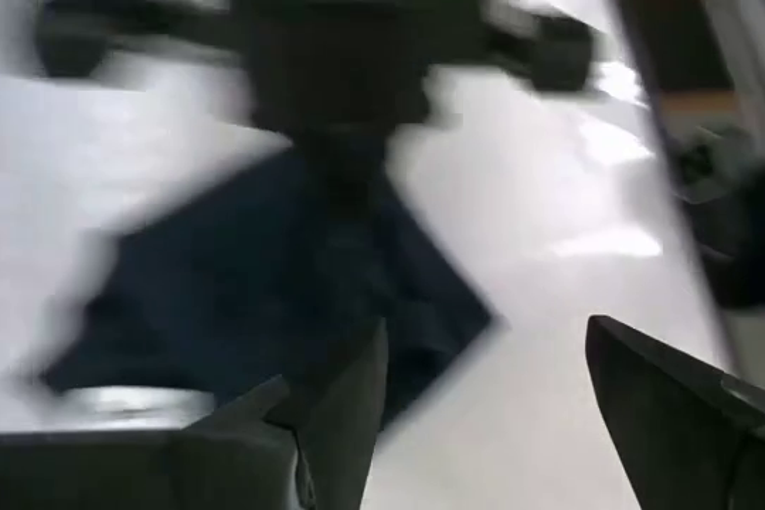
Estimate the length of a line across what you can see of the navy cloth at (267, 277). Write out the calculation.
Real size ~ 20.0 cm
Edge pixels: (115, 264), (475, 295)
Size in pixels = sqrt((475 - 115)**2 + (295 - 264)**2) = 361 px
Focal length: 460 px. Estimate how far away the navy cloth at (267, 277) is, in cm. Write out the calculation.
Depth = focal length * real size / size in pixels = 460 * 20.0 / 361 = 25.5 cm
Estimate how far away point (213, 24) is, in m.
0.136
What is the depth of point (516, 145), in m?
0.341
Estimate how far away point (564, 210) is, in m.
0.343
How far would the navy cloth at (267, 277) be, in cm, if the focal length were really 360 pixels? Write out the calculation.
Depth = focal length * real size / size in pixels = 360 * 20.0 / 361 = 19.9 cm
